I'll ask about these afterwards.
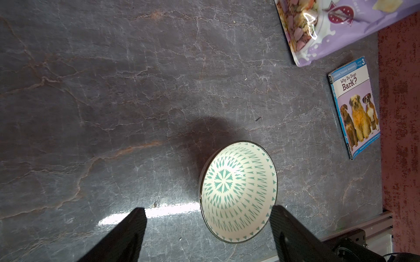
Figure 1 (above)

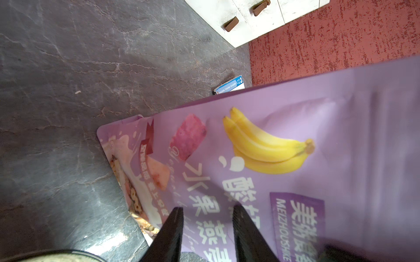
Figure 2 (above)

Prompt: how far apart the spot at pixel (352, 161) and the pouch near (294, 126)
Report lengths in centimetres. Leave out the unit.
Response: 2.5

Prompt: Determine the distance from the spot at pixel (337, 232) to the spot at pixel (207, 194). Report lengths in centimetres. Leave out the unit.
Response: 6.9

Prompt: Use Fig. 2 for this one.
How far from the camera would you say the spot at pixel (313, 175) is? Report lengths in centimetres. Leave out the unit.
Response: 7.1

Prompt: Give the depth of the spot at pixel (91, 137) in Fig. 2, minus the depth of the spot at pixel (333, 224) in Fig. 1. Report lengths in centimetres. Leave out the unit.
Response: -20.8

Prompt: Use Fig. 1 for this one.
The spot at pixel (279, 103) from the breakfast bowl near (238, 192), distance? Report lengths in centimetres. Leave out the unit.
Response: 18.8

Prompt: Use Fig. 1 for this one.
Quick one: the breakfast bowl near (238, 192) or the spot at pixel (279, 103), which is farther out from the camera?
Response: spot at pixel (279, 103)

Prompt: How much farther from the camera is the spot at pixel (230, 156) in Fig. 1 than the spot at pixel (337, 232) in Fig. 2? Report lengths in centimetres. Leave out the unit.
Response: 15.6

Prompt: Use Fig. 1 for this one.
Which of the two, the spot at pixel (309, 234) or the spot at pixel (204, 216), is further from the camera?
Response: spot at pixel (204, 216)

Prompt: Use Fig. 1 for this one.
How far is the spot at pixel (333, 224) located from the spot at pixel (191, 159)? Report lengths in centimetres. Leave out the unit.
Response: 40.6

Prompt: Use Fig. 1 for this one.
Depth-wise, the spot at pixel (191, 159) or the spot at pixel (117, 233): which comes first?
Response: spot at pixel (117, 233)

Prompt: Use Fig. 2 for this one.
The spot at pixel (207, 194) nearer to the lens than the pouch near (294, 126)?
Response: No

